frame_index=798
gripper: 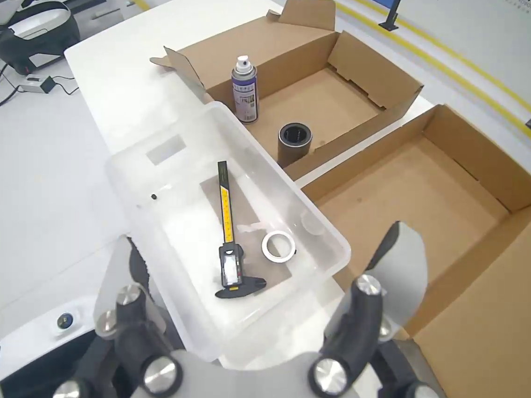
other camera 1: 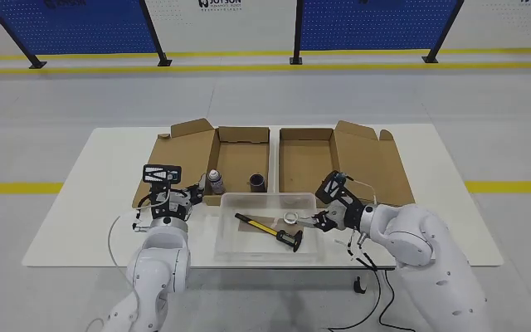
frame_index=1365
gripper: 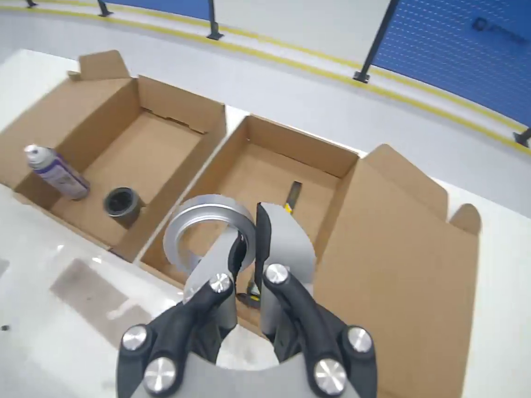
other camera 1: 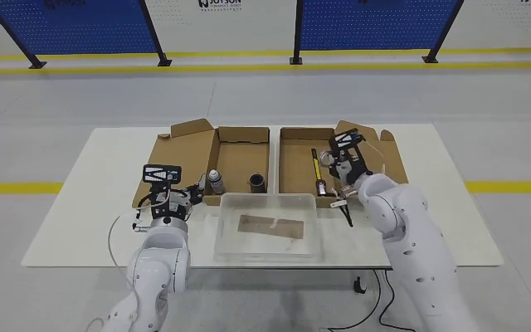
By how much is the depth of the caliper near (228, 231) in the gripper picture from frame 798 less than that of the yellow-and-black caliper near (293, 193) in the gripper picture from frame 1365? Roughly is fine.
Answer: 6 cm
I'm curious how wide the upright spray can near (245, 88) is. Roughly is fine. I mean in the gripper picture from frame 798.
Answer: 4 cm
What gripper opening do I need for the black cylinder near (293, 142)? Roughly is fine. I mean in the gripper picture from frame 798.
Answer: 5 cm
